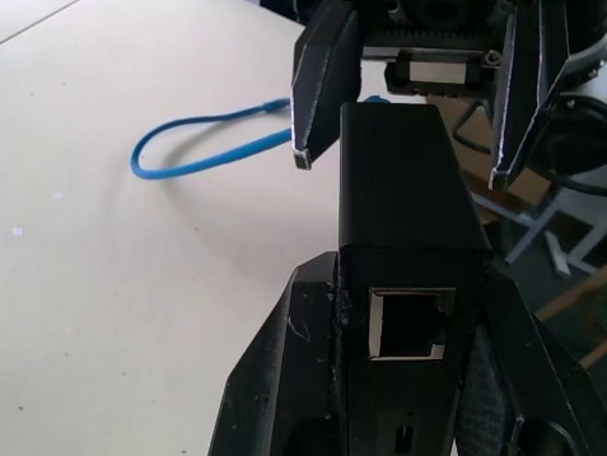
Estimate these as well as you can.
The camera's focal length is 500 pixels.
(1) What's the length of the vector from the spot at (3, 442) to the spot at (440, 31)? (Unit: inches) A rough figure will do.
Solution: 9 in
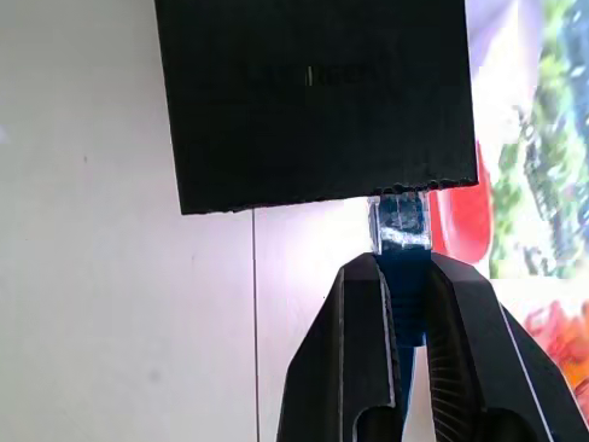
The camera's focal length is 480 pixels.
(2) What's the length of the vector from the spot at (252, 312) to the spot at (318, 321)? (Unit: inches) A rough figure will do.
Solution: 7 in
